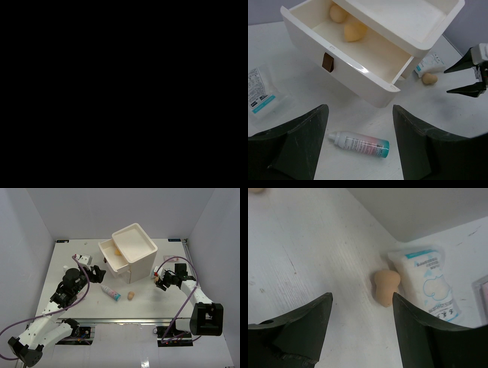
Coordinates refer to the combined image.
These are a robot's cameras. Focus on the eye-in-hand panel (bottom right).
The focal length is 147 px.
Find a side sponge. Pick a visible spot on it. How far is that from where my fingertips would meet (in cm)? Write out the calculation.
Where the fingertips would meet: pixel (362, 296), depth: about 14.9 cm
Side sponge: pixel (386, 287), depth: about 20.7 cm
Ahead = object depth - fingertip depth = 20.7 - 14.9 = 5.8 cm
Right of the fingertips: about 3.2 cm
Down from the fingertips: about -0.6 cm
Straight-line distance = sqrt(ahead^2 + right^2 + down^2) = sqrt(5.8^2 + 3.2^2 + (-0.6)^2) = 6.7 cm
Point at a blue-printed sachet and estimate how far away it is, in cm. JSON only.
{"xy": [428, 285], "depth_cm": 21.0}
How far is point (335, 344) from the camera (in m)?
0.226
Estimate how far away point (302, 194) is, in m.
0.199
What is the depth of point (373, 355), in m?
0.243
